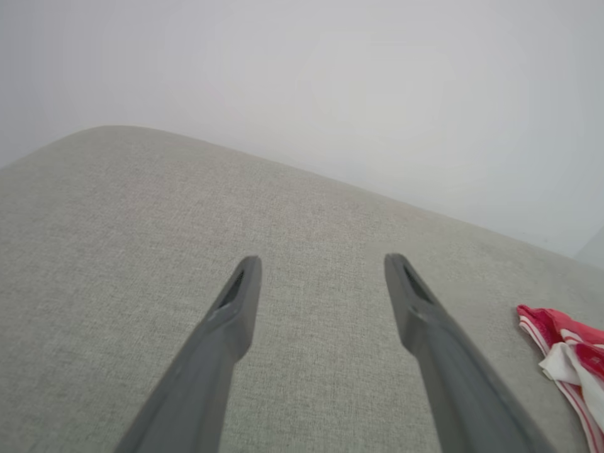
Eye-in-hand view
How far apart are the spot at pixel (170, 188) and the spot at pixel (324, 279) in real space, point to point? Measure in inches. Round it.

The spot at pixel (324, 279) lies at a distance from the spot at pixel (170, 188) of about 7 inches.

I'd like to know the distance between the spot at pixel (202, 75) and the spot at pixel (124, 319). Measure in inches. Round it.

A straight line from the spot at pixel (202, 75) to the spot at pixel (124, 319) would be 18 inches long.

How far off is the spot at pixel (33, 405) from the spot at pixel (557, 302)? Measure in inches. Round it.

The spot at pixel (557, 302) and the spot at pixel (33, 405) are 18 inches apart.

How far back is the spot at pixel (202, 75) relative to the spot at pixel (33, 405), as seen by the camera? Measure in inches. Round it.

With the spot at pixel (33, 405) set to zero depth, the spot at pixel (202, 75) sits at 15 inches.

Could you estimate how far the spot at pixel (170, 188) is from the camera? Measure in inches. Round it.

The estimated depth of the spot at pixel (170, 188) from the camera is 13 inches.

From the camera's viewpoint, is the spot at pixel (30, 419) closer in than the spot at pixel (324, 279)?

yes

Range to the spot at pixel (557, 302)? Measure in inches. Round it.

The spot at pixel (557, 302) has a depth from the camera of 13 inches.

